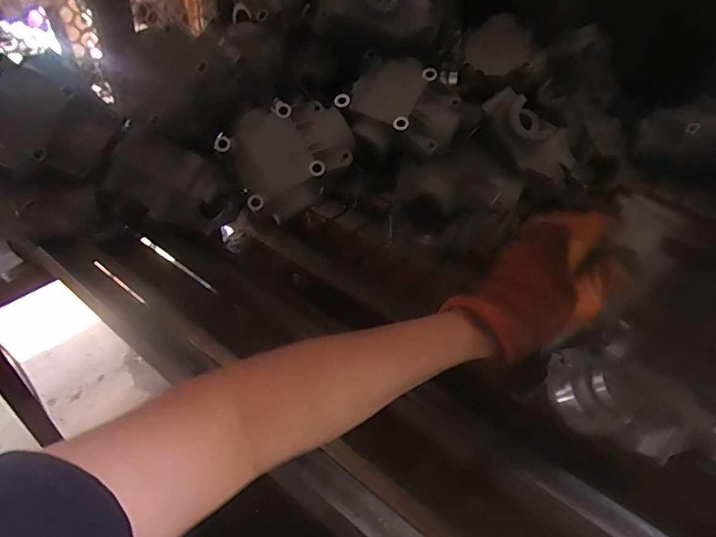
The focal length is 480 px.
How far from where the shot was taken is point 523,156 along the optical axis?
601 millimetres

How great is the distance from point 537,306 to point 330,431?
172 mm

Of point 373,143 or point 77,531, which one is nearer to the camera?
point 77,531

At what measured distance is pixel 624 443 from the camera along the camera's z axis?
341 mm

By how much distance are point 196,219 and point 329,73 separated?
287 millimetres

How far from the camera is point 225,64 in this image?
1.907 feet

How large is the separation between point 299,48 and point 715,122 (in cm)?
61.1

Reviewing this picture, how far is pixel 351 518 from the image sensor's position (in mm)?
345

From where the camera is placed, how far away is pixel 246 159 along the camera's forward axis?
578mm

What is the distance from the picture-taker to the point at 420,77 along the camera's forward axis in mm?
599

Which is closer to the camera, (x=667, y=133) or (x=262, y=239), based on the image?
(x=262, y=239)

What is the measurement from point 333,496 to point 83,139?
49.1 cm

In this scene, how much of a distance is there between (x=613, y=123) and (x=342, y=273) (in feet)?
1.421

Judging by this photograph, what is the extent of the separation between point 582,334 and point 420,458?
0.180 metres

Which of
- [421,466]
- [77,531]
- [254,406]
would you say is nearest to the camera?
[77,531]

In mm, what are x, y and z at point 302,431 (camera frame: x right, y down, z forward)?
(-37, 108, 318)

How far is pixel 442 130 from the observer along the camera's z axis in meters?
0.588

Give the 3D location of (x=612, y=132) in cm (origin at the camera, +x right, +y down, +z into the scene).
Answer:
(35.0, -18.7, 66.5)

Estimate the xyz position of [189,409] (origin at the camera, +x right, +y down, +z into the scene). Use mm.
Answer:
(-100, 84, 287)

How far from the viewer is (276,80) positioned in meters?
0.652

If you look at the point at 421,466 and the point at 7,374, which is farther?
the point at 7,374

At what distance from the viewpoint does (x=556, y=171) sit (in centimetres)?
60.1

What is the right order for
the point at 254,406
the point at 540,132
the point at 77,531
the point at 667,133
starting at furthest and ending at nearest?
the point at 667,133 → the point at 540,132 → the point at 254,406 → the point at 77,531
